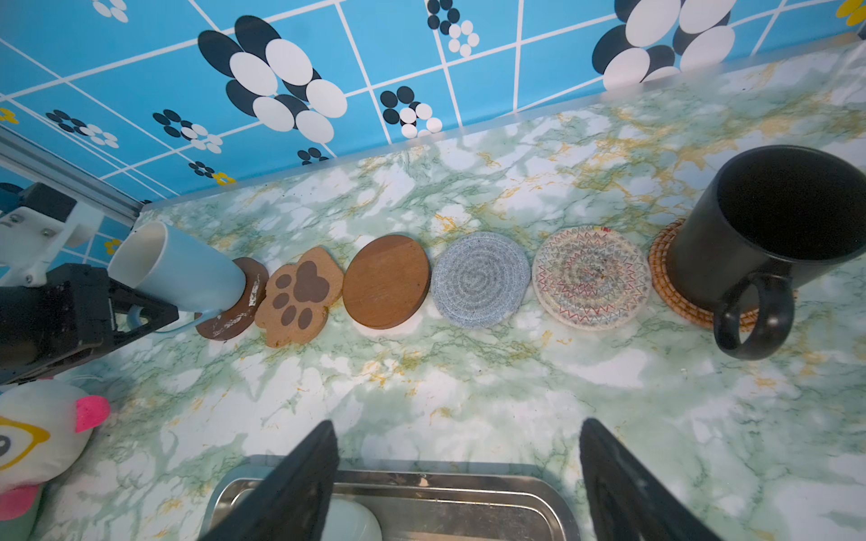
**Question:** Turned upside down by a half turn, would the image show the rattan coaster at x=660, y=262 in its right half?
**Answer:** no

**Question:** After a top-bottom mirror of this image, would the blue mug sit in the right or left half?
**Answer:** left

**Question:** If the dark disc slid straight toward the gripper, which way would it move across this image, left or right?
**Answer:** right

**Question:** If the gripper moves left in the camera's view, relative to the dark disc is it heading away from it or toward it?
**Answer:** toward it

